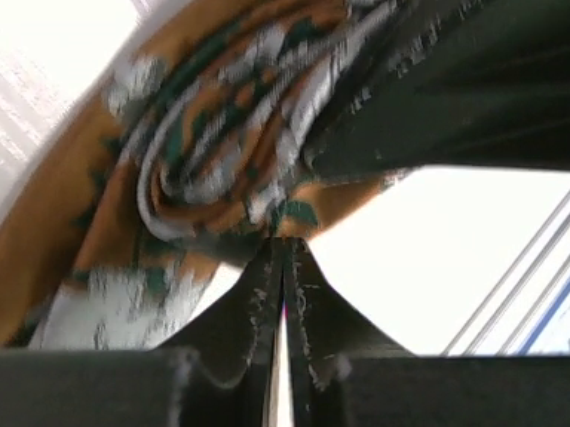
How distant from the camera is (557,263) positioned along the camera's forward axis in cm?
33.2

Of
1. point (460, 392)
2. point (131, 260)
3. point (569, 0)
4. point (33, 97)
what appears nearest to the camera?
point (460, 392)

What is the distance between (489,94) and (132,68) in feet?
0.265

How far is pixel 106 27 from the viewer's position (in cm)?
13.2

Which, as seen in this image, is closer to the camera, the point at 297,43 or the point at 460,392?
the point at 460,392

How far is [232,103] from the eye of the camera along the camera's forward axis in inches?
5.36

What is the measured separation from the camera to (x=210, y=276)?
0.537 ft

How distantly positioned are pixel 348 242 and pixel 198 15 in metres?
0.101

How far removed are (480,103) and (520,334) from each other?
0.251 metres

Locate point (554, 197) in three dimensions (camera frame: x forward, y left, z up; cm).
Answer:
(30.9, -14.4, 0.9)

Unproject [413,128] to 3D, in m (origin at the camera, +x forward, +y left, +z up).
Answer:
(0.118, -0.026, 0.018)

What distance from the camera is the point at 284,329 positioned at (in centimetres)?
9.4

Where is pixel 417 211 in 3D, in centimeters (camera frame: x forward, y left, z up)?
(23.4, -5.3, 0.2)

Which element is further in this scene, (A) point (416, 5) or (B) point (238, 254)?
(B) point (238, 254)

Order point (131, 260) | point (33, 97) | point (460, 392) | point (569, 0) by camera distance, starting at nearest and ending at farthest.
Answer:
point (460, 392)
point (569, 0)
point (33, 97)
point (131, 260)

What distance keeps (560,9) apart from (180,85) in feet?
0.278

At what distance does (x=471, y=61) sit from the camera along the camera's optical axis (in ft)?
0.349

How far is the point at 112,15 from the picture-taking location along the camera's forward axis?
0.432ft

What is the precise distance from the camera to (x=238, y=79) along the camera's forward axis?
0.135m

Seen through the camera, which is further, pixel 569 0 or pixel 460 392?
pixel 569 0

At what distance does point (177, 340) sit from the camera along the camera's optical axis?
0.088 m

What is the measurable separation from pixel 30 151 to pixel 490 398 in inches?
4.78

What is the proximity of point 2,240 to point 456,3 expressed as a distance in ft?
0.353
